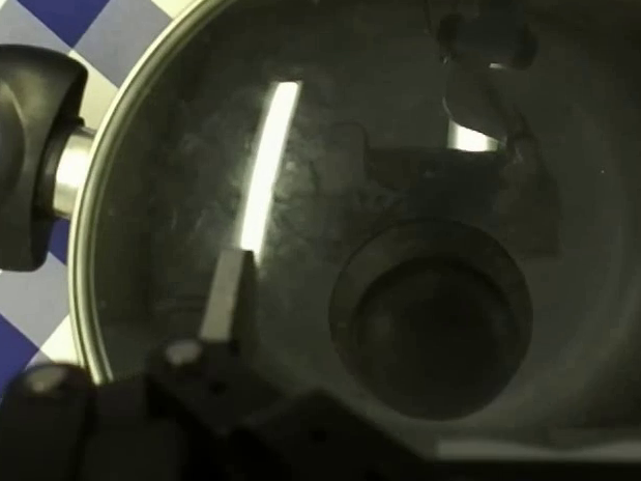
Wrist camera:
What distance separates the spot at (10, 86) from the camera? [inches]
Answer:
10.5 in
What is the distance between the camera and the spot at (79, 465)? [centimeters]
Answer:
9.7 cm
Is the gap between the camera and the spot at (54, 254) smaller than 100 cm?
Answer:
Yes
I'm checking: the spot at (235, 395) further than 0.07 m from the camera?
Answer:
Yes
